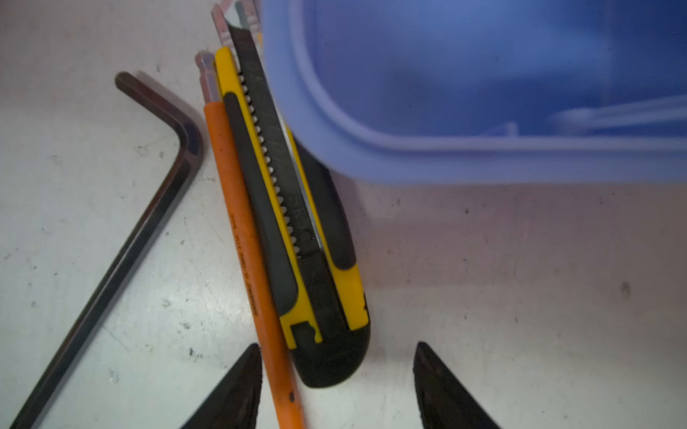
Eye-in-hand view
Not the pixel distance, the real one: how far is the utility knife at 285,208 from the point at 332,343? 5.6 cm
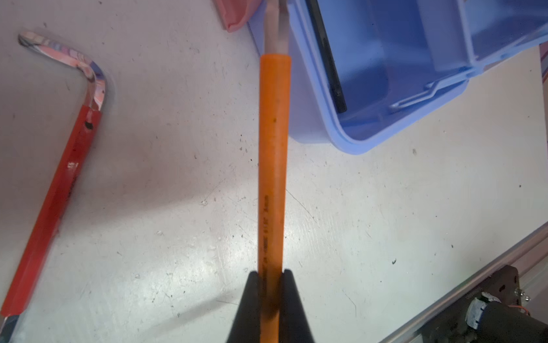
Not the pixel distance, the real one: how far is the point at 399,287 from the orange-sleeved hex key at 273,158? 27.9 cm
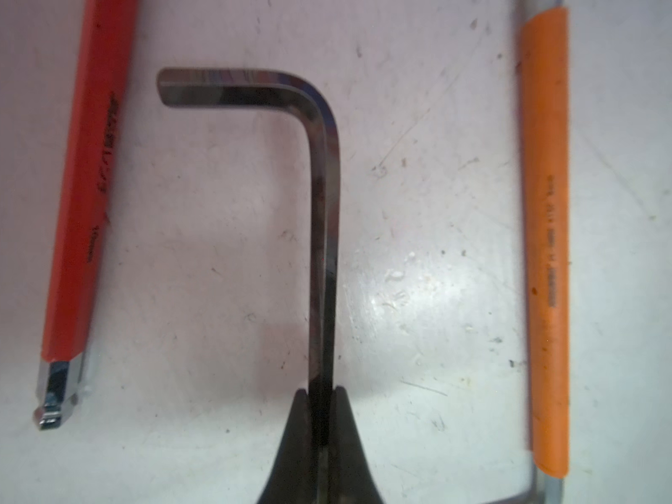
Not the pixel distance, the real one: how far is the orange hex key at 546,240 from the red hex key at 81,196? 15.1 cm
